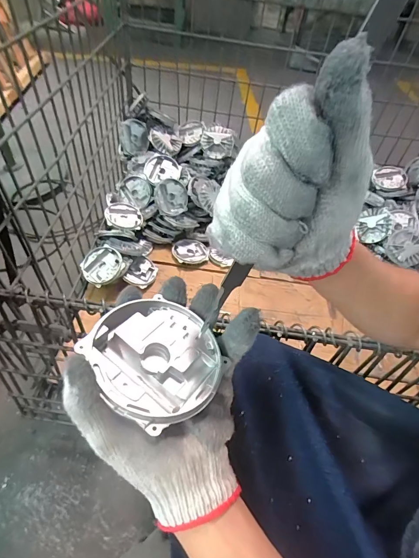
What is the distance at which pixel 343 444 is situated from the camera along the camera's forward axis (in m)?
0.375

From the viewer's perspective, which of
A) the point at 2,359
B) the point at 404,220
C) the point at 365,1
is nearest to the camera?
the point at 2,359

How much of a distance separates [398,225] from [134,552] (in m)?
1.048

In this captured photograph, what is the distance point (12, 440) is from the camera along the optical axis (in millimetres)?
739

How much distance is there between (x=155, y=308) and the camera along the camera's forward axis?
0.300 m

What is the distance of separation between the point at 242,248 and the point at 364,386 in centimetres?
30.6

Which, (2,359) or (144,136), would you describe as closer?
(2,359)

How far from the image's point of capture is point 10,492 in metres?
0.668

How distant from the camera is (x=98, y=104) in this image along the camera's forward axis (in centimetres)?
97.6

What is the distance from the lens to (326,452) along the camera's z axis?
0.330m

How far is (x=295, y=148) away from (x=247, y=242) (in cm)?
5.9

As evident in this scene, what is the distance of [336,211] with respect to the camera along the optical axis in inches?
8.83

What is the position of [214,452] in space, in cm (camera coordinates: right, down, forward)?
(0.4, 13.5, 24.4)

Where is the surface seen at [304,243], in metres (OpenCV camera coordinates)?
(0.067, -0.024, 0.239)

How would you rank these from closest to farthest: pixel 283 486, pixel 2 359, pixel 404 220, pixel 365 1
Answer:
pixel 283 486 < pixel 2 359 < pixel 404 220 < pixel 365 1

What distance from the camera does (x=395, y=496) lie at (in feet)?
1.263

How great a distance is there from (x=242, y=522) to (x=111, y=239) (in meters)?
0.834

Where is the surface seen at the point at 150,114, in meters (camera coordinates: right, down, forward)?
(-0.209, -0.568, 1.206)

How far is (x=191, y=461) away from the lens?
23.4 cm

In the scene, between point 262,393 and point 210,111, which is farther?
point 210,111

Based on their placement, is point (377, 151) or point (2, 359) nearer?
point (2, 359)

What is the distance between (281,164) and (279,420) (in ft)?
0.914

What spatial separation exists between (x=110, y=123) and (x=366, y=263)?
1006 millimetres
